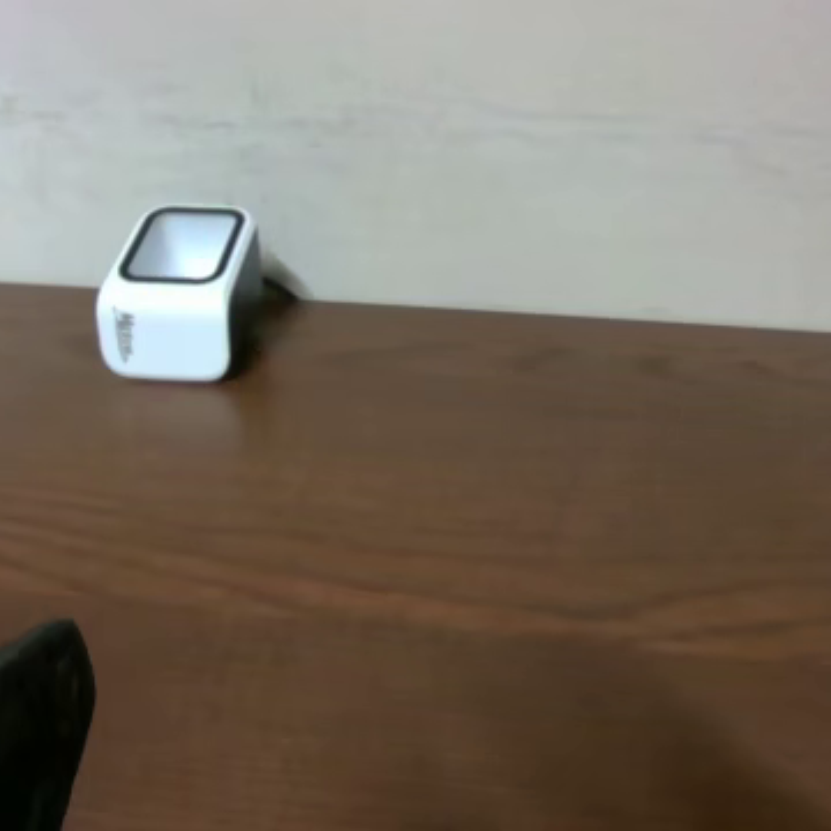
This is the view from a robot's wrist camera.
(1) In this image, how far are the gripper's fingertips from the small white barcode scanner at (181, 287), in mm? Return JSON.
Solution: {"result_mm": 435}
